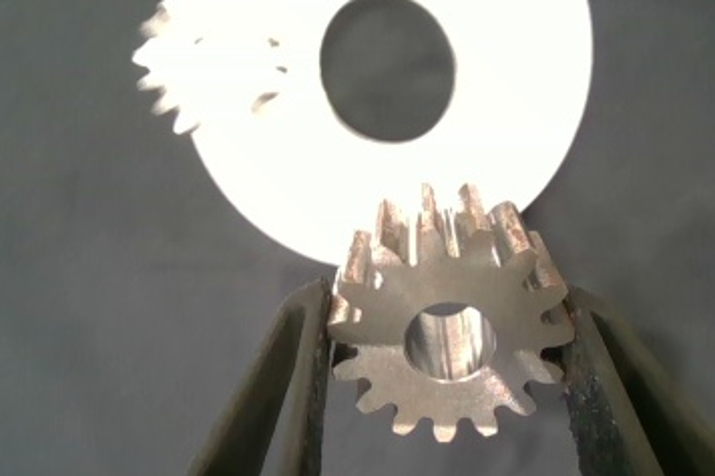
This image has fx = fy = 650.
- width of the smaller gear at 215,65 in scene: 3.7 cm
